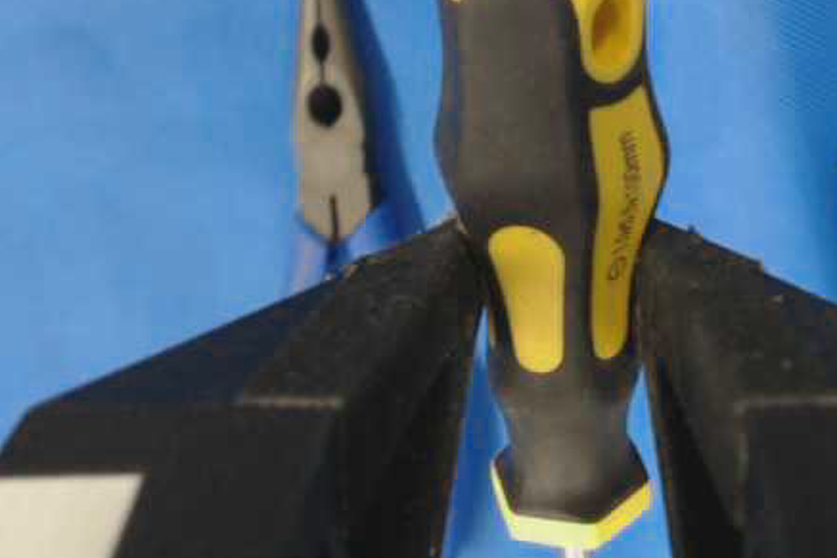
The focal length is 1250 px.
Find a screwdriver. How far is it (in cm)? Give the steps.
Position in the image: (544, 211)
Edge pixels: (454, 210), (654, 210)
Apparent size = 654 - 454 = 200 px
Physical size ≈ 2.1 cm
Depth = focal length × physical size / apparent size = 1250 × 2.1 / 200 = 13.1 cm
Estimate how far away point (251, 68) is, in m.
0.280
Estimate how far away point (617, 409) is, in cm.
14.6
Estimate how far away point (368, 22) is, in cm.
27.6
